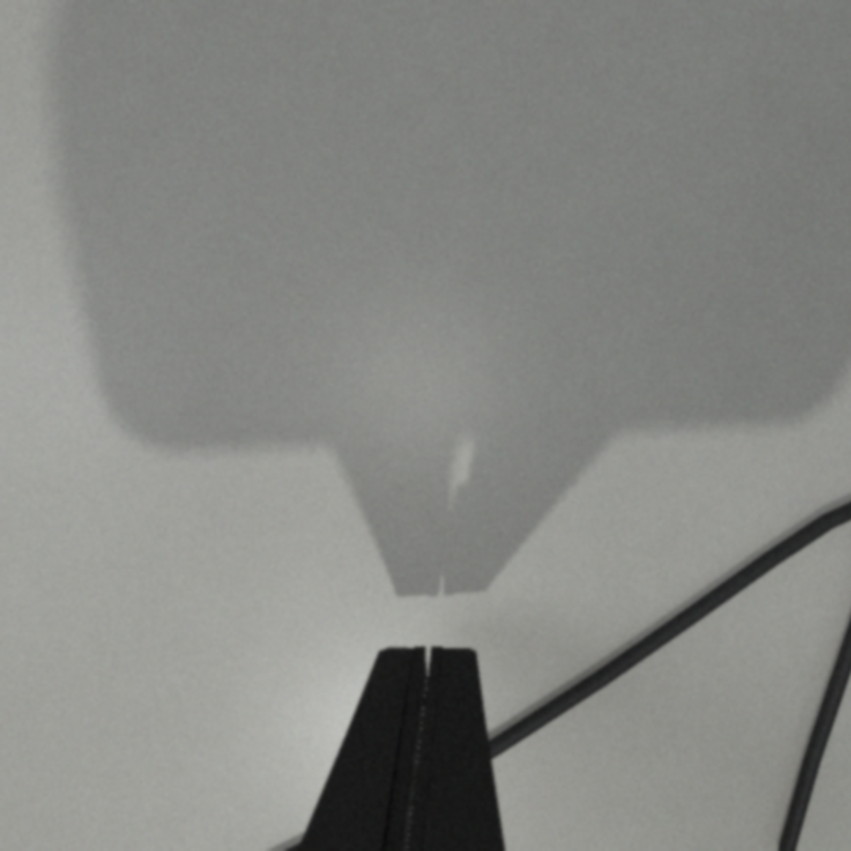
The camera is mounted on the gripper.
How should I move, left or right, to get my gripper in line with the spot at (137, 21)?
left
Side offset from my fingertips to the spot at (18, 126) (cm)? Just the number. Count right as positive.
-6.7
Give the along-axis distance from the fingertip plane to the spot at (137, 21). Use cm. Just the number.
4.2
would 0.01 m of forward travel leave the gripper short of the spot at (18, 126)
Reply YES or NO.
YES
